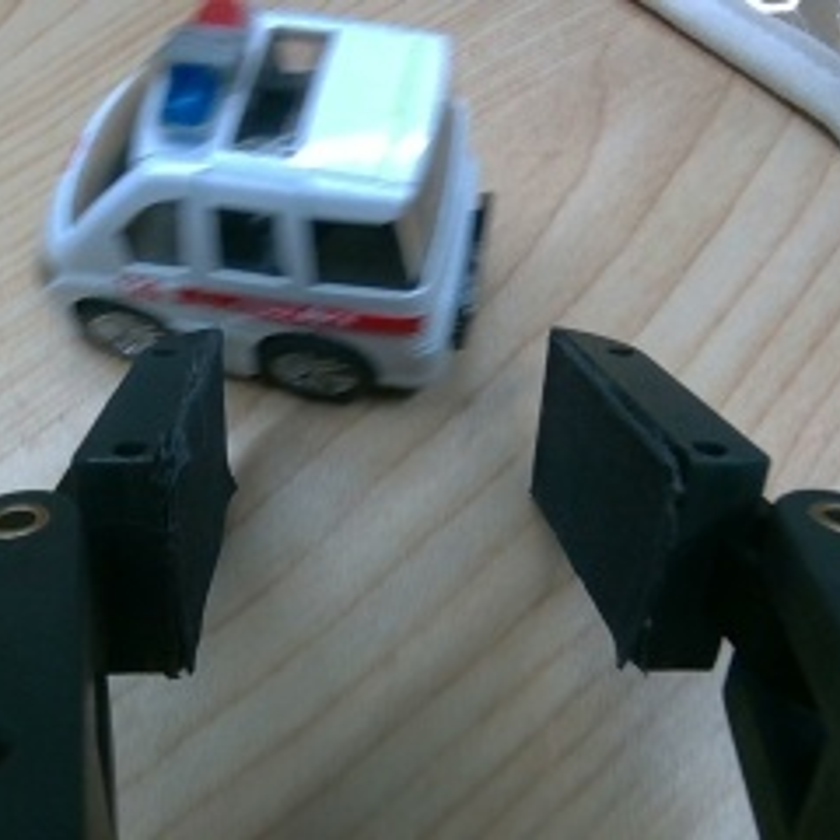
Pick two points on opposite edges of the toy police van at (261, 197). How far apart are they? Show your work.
Actual size: about 6.0 cm
Edge pixels: (67, 168), (486, 232)
Apparent size = sqrt((486 - 67)^2 + (232 - 168)^2) = 424 px
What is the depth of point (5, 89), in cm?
14.5
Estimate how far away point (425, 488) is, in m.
0.11
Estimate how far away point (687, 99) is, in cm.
13.9
